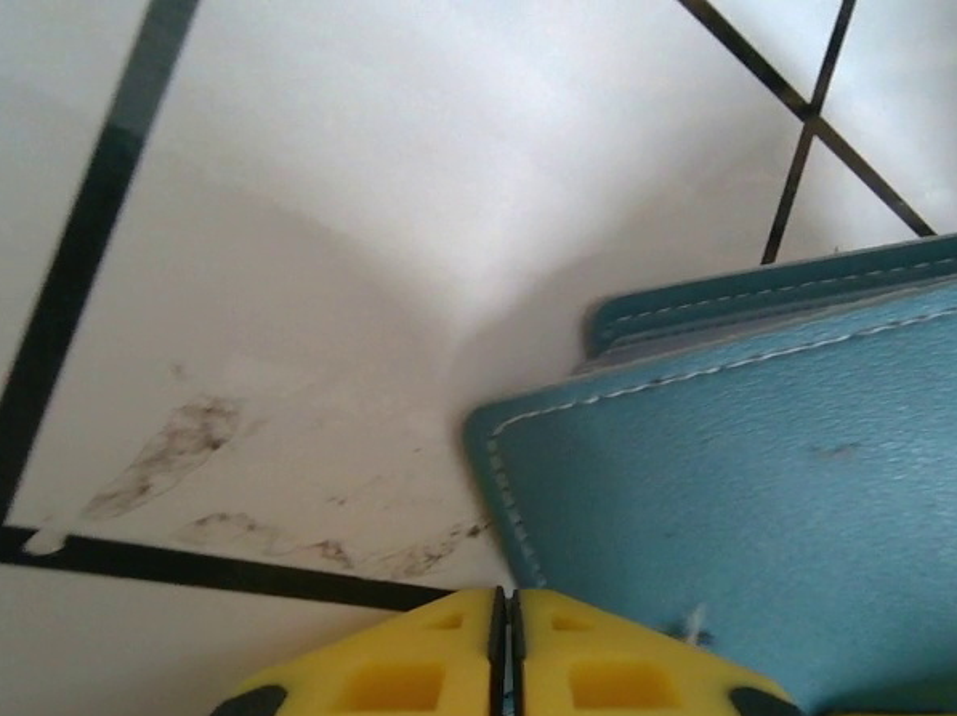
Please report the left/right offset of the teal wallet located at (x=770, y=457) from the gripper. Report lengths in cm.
right by 3.6 centimetres

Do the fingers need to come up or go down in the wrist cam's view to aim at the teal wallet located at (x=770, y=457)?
up

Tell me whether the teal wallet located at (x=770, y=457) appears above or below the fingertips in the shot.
above

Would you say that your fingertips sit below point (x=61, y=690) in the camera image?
no

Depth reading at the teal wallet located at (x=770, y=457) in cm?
approximately 8.7 centimetres

